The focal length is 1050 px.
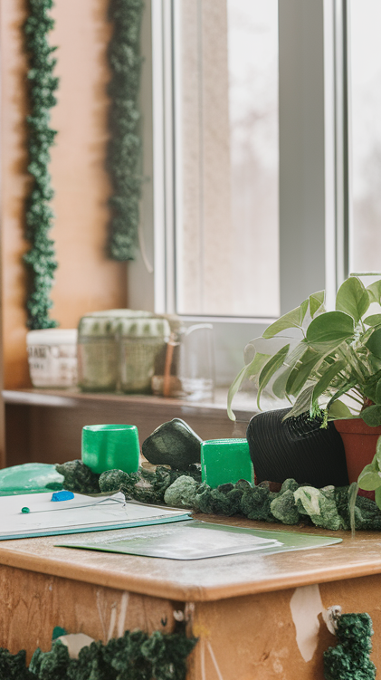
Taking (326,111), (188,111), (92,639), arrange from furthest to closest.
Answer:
1. (188,111)
2. (326,111)
3. (92,639)

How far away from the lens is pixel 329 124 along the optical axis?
1.55m

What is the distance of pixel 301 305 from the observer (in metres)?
1.11

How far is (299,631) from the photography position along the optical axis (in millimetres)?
838

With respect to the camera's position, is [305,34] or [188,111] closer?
[305,34]

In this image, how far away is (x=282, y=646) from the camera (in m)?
0.83

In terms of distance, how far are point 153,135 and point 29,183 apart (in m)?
0.26

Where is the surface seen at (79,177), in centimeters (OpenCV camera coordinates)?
(-20, -29, 187)

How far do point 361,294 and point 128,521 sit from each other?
323 millimetres

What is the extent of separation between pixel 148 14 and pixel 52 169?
1.15ft

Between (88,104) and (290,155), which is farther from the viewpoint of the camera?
(88,104)

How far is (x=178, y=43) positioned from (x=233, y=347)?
0.58 meters

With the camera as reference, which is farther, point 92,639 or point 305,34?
point 305,34

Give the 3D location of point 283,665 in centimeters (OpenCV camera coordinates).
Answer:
(7, 26, 83)

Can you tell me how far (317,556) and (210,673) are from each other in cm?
16

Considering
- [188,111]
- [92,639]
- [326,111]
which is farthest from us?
[188,111]

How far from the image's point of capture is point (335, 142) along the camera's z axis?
5.12ft

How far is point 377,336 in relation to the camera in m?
0.97

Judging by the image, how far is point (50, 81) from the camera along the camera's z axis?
1.78m

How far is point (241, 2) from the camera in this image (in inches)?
68.3

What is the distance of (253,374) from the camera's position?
45.0 inches

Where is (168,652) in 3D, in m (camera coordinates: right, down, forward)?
(-0.02, 0.23, 0.76)

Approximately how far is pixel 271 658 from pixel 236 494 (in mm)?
300
